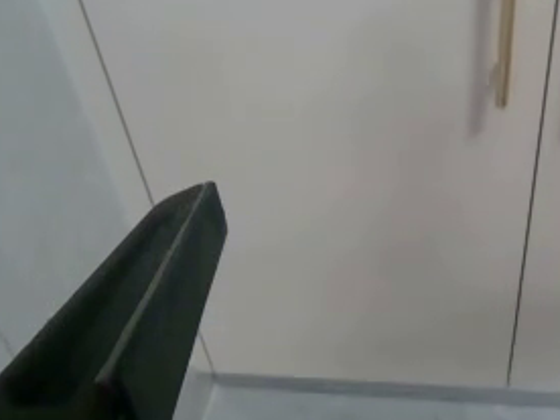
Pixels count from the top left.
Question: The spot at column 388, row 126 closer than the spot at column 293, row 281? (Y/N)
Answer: Y

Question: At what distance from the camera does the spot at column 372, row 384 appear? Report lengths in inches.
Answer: 36.4 inches

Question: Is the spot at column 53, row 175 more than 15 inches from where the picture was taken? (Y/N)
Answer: Y

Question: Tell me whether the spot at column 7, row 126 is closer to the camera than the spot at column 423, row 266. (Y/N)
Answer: Y

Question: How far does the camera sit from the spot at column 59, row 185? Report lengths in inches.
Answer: 24.8 inches

